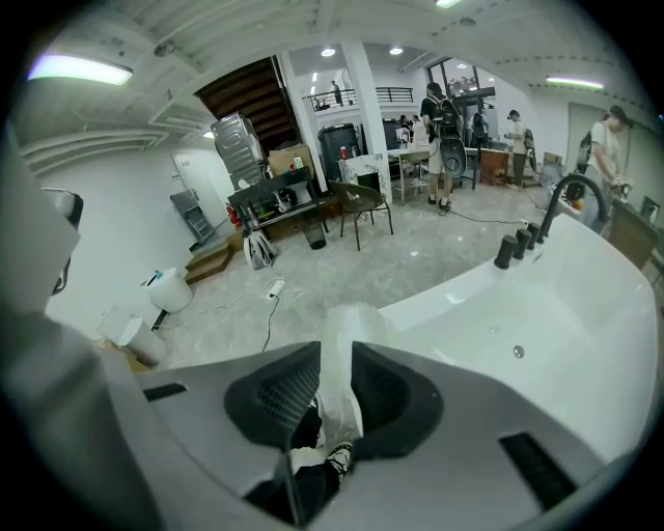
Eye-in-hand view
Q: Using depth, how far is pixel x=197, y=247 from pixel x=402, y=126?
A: 429 cm.
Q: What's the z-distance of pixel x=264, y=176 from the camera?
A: 207 cm.
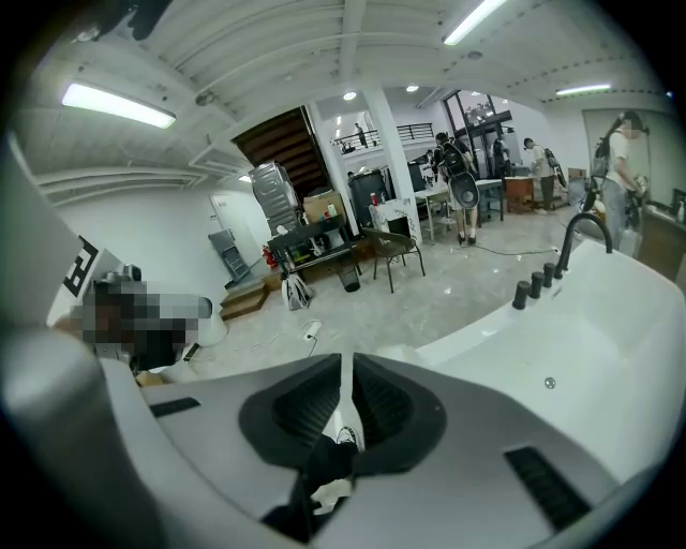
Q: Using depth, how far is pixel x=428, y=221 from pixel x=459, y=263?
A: 120 cm.
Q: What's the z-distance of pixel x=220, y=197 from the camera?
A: 315 cm.
